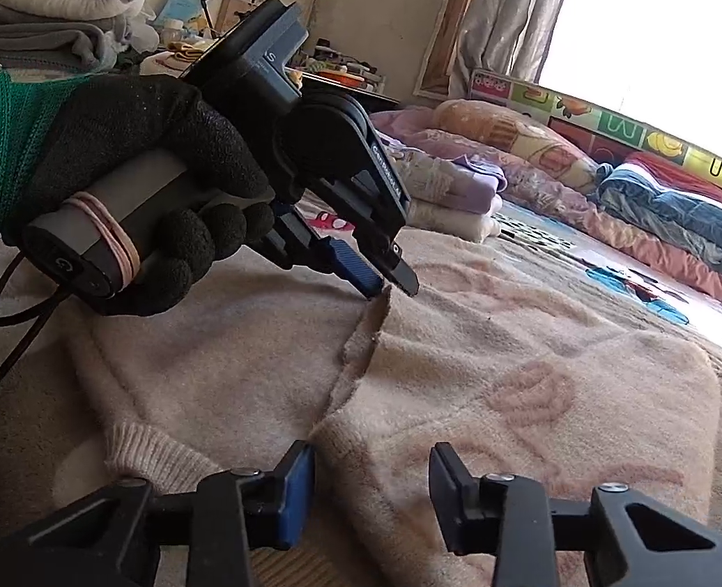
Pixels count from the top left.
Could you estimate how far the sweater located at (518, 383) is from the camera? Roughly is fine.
25cm.
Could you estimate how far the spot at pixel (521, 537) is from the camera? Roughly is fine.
7cm.
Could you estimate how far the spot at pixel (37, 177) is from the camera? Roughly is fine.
17cm.
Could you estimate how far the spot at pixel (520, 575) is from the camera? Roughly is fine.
6cm.
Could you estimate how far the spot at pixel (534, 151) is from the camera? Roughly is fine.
144cm.
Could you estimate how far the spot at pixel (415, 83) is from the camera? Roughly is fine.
207cm.
